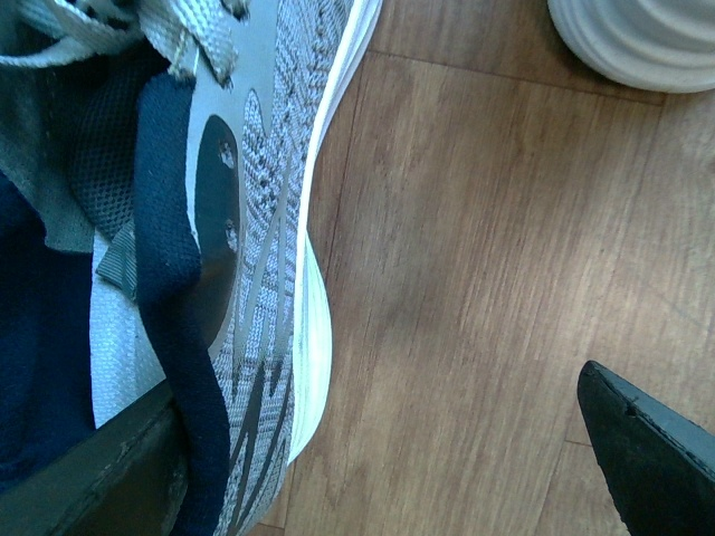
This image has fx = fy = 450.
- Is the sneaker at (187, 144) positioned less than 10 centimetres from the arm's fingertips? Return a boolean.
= True
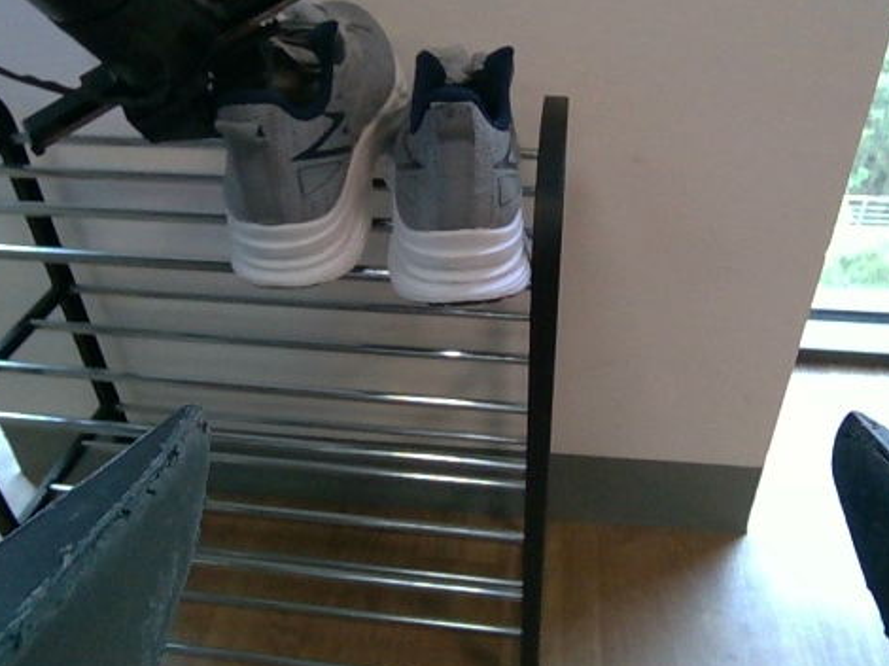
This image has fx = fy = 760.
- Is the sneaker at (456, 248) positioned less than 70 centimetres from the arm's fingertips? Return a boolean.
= True
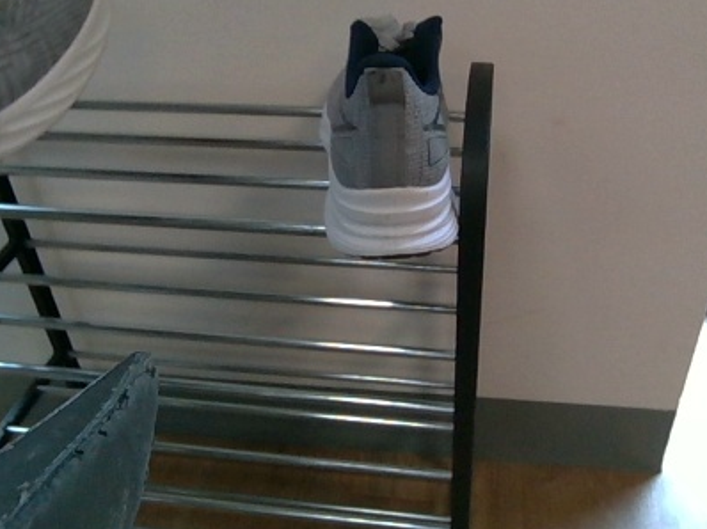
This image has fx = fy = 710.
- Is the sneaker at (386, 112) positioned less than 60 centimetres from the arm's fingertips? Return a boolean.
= True
